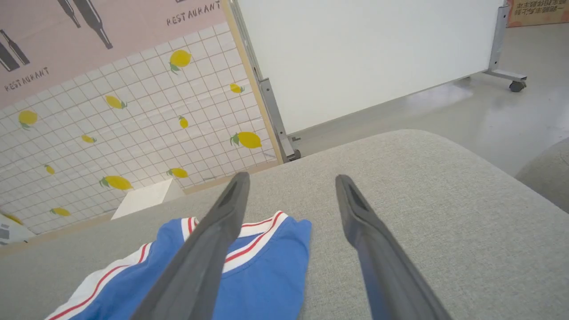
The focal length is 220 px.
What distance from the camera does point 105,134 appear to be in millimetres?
798

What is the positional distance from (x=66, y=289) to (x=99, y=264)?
1.98 inches

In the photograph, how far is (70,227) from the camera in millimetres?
1000

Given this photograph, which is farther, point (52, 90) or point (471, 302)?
point (52, 90)

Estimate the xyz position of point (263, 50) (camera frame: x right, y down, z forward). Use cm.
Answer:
(-8.8, -44.5, 90.4)

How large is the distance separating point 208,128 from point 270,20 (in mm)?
483

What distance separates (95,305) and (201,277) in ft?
0.891

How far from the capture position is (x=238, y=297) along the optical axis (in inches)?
8.65

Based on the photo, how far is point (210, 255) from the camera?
66 millimetres

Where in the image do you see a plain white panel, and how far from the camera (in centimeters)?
(356, 54), 96.7 centimeters

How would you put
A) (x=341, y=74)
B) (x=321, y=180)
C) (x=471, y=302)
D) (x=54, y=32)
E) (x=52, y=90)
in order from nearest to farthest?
1. (x=471, y=302)
2. (x=321, y=180)
3. (x=54, y=32)
4. (x=52, y=90)
5. (x=341, y=74)

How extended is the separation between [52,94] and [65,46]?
177 mm

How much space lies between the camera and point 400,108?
1192mm

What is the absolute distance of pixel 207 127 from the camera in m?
0.846

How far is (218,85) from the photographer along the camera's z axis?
770mm

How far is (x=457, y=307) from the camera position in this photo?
0.614 feet

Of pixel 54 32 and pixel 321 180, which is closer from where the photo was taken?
pixel 321 180

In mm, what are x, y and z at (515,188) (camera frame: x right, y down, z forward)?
(304, 39, 279)
